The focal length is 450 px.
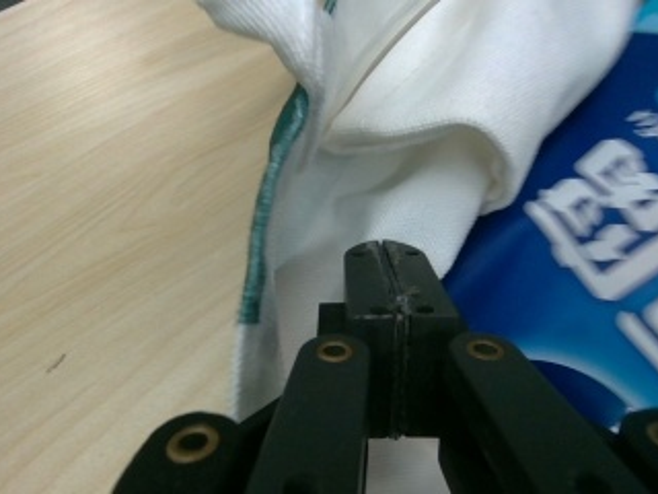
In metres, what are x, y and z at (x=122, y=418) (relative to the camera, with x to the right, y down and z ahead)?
(-0.081, 0.067, 0.176)

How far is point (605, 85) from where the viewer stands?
131 millimetres

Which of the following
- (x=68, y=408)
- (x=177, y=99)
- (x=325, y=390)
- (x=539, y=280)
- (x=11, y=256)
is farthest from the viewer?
(x=177, y=99)

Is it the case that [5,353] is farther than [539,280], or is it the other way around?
[5,353]

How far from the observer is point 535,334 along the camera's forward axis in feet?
0.399

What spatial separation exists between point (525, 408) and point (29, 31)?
0.311 metres

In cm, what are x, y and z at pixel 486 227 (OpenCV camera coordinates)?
(4.1, -0.5, 11.5)

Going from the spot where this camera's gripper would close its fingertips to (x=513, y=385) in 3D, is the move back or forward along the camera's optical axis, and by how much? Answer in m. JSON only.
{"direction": "back", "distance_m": 0.051}

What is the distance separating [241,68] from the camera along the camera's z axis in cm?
24.3

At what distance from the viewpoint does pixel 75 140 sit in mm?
226

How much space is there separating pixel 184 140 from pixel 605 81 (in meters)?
0.183

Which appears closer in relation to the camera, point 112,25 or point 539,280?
point 539,280

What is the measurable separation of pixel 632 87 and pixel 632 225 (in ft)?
0.147

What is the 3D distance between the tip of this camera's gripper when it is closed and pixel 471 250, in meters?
0.025

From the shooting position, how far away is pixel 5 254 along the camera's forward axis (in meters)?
0.204

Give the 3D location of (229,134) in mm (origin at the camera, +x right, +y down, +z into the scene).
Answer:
(-50, -57, 227)

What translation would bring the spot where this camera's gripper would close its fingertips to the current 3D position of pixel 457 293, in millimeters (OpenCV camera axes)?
(21, 6, 9)

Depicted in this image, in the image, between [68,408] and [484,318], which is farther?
[68,408]

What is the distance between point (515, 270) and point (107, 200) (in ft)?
0.603

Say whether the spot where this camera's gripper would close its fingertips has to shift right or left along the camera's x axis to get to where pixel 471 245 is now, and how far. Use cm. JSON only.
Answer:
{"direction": "right", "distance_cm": 2.3}

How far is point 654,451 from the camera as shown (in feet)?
0.171

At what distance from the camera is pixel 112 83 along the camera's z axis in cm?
24.0

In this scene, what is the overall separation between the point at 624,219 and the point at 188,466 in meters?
0.118

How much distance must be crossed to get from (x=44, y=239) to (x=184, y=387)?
97 mm

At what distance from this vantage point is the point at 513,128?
0.329 feet

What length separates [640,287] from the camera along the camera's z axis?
11.5 cm

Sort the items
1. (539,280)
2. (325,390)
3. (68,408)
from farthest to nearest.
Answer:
(68,408) > (539,280) > (325,390)
